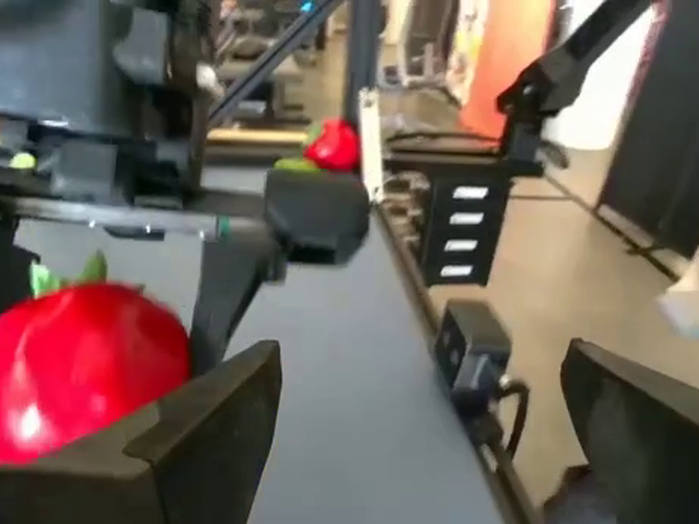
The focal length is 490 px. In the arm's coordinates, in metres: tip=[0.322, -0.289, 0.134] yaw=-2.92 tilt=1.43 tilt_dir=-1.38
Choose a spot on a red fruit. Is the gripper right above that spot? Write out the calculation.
Red fruit: at (79, 359)
Spot straight below the gripper: below the image
Gap right in the image ≈ -0.096 m
Gap up in the image ≈ 0.030 m
Image right, in the arm's axes = (cos(yaw), sin(yaw)) = (cos(-2.92), sin(-2.92)) = (-0.976, -0.220)
Image up, in the arm's axes = (-sin(yaw), cos(yaw)) = (0.220, -0.976)
Move = gap right × image right + gap up × image up = -0.096 × (-0.976, -0.220) + 0.030 × (0.220, -0.976) = (0.100, -0.008) m
New position = tip + move = (0.322, -0.289) + (0.100, -0.008) = (0.422, -0.297) m
Length of the move = √(0.100² + (-0.008)²) = 0.100 m
Lined up (within 0.02 m)? 0.100 ≥ 0.02, so no
